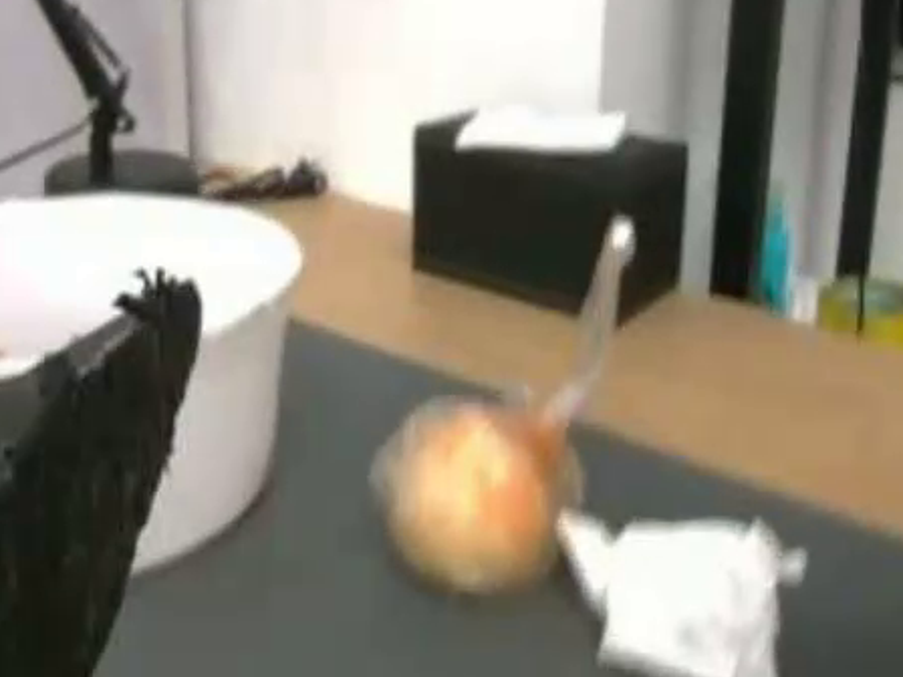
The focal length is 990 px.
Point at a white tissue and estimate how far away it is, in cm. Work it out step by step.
Position in the image: (531, 129)
Endpoints: (462, 127), (624, 130)
Apparent size = √((624 - 462)² + (130 - 127)²) = 162 px
Real size ≈ 13.2 cm
Depth = focal length · real size / apparent size = 990 · 13.2 / 162 = 80.7 cm
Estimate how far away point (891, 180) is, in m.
1.796
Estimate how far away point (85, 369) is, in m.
0.097
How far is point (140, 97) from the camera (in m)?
1.128
